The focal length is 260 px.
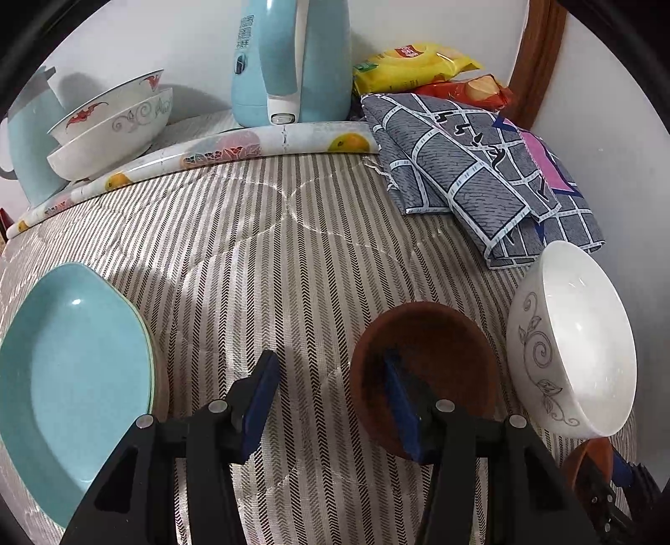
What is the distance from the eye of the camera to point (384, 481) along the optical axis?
0.321 feet

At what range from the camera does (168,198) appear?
187 millimetres

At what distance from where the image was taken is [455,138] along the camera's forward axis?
0.594ft

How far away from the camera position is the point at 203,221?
0.572 feet

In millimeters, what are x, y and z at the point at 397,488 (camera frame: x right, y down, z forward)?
(33, 96, 96)

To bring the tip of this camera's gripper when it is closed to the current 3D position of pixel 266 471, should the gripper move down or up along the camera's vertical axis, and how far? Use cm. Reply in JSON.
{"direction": "down", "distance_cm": 5.1}

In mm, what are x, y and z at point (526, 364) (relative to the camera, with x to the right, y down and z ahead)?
(95, 36, 95)

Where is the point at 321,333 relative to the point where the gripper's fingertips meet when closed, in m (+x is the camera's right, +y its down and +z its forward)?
(-0.005, -0.012, 0.006)

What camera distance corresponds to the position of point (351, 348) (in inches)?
5.24

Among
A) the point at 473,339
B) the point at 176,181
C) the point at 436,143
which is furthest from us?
the point at 176,181

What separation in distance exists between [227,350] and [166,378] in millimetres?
37

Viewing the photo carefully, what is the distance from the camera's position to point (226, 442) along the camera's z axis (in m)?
0.060

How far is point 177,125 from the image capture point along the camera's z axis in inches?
11.03

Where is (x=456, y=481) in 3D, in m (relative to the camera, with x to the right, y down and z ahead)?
(0.029, 0.045, 0.043)

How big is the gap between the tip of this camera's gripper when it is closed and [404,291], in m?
0.062

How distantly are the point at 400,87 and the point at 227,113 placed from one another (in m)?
0.248

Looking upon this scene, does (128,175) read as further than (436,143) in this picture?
Yes

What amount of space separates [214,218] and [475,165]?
0.189 metres

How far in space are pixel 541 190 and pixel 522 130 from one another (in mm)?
121

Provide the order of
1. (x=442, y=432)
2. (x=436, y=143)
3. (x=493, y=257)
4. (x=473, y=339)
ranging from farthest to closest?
(x=493, y=257) → (x=436, y=143) → (x=473, y=339) → (x=442, y=432)

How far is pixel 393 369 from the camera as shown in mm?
98

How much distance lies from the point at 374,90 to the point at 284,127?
0.462 ft

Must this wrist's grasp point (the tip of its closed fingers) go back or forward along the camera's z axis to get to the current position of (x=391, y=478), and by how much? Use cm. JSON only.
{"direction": "back", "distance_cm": 3.2}

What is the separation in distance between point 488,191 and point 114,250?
0.914 feet

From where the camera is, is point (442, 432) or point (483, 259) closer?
point (442, 432)

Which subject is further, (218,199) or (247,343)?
(218,199)

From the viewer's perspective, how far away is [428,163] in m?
0.154
